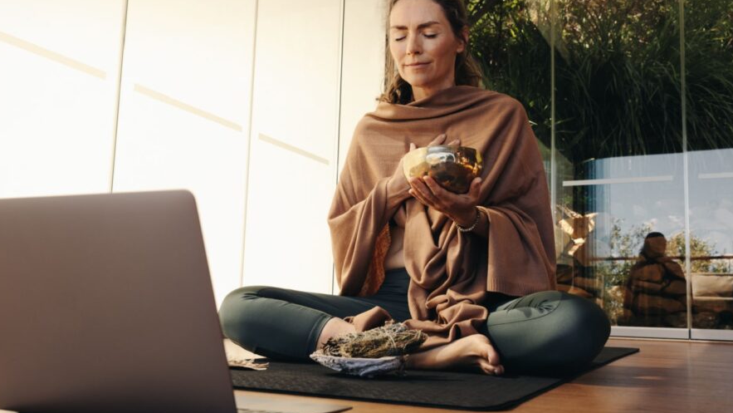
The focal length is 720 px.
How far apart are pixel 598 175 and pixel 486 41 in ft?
4.02

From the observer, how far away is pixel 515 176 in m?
1.96

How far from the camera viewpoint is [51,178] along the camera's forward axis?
238 centimetres

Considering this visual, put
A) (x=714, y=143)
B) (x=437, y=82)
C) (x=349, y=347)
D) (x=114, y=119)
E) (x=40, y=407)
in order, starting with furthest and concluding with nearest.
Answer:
(x=714, y=143) → (x=114, y=119) → (x=437, y=82) → (x=349, y=347) → (x=40, y=407)

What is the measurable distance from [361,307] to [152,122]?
4.40 ft

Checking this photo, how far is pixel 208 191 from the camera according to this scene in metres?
3.12

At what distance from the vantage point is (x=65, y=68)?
2.44 metres

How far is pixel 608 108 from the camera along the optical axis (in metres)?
4.51

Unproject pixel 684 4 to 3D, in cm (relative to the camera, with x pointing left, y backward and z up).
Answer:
(-197, -445, 125)

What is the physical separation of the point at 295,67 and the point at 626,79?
6.83 feet

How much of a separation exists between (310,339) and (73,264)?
932 mm

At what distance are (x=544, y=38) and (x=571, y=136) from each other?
0.73 meters

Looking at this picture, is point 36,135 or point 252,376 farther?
point 36,135

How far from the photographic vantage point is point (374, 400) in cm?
119

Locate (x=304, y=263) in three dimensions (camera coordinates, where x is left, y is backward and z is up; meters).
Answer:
(0.34, -4.00, -0.31)

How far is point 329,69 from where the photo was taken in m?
4.44

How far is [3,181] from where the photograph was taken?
7.34ft

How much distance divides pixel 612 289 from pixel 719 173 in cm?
91

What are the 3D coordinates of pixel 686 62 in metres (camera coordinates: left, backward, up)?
(-1.95, -4.37, 0.88)

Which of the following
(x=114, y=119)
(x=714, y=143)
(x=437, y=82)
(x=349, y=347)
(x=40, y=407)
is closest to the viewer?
(x=40, y=407)

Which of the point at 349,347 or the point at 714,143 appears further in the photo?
the point at 714,143

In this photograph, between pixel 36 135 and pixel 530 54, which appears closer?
pixel 36 135

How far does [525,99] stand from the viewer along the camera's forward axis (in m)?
4.81
